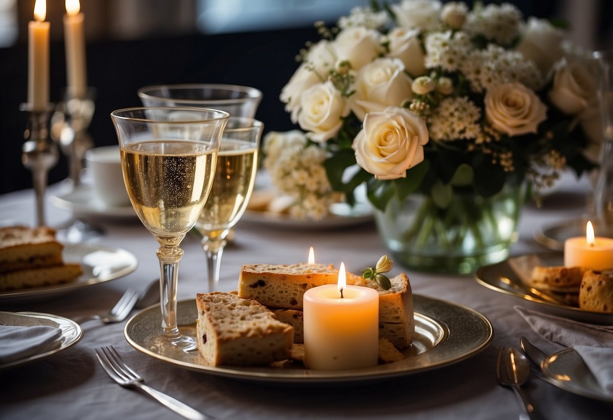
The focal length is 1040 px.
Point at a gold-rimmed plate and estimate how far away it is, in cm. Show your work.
Position in the image: (425, 353)
Opposite edges: (134, 347), (489, 341)
Size in the image = sqrt((489 - 134)^2 + (347 - 341)^2) = 355 px
Physical size: about 28.8 cm
Depth = focal length * physical size / size in the image = 1040 * 28.8 / 355 = 84.4 cm
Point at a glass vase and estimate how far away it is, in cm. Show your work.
Position in the image: (451, 229)
Opposite edges: (382, 238), (517, 221)
Size in the image = sqrt((517 - 382)^2 + (238 - 221)^2) = 136 px
Physical size: about 14.7 cm
Depth = focal length * physical size / size in the image = 1040 * 14.7 / 136 = 112.4 cm
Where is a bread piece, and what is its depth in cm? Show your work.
Position in the image: (284, 282)
Opposite edges: (238, 287), (356, 276)
Size in the image = sqrt((356 - 238)^2 + (287 - 276)^2) = 119 px
Physical size: about 9.8 cm
Depth = focal length * physical size / size in the image = 1040 * 9.8 / 119 = 85.6 cm
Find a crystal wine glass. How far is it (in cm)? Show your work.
Position in the image: (170, 183)
Opposite edges: (168, 108), (175, 345)
Size in the image = sqrt((175 - 168)^2 + (345 - 108)^2) = 237 px
Physical size: about 19.5 cm
Depth = focal length * physical size / size in the image = 1040 * 19.5 / 237 = 85.6 cm
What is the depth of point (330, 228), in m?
1.315
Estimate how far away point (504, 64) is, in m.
1.042
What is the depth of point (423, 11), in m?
1.129
